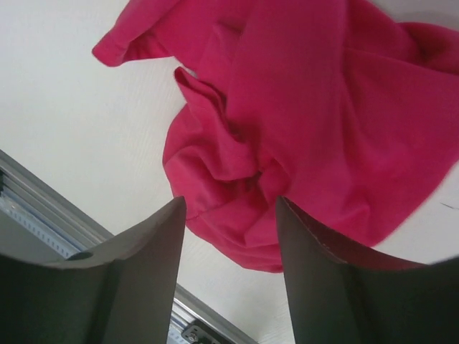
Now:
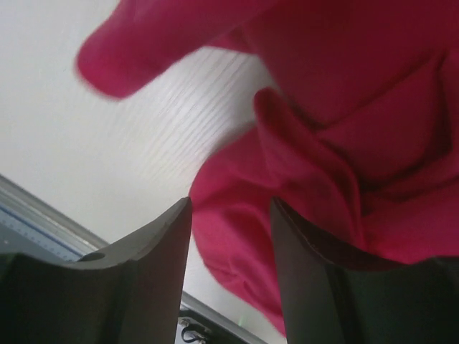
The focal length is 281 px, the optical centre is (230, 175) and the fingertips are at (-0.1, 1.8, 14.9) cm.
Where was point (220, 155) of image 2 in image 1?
[175, 119]
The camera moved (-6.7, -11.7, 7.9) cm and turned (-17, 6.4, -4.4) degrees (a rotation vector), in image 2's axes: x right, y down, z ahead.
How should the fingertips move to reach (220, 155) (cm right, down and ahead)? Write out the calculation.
Same point in image 1: (175, 119)
Lens distortion: small
Corrected for the turn = (175, 119) rotated by (17, -6.4, 4.4) degrees = (141, 14)
Parallax in y = 14 - 155 = -141 px
Pixels from centre = 14 - 175 = -161 px
Depth = (focal length × move down - pixels from centre × move ahead) / parallax = (281 × (-11.7) - (-161) × 7.9) / (-141) = (-3287.7 - (-1271.9)) / (-141) = -2015.8 / (-141) = 14.3 cm
Right of the camera = (x - centre x) × depth / focal length = (220 - 230) × 14.3 / 281 = -0.5 cm
Down from the camera = (y - centre y) × depth / focal length = (155 - 175) × 14.3 / 281 = -1.0 cm
From the fingertips = (right, down, depth) - fingertips = (-0.5, -1.0, 14.3) - (-0.1, 1.8, 14.9) = (-0.4, -2.8, -0.6) cm
Between the fingers? no
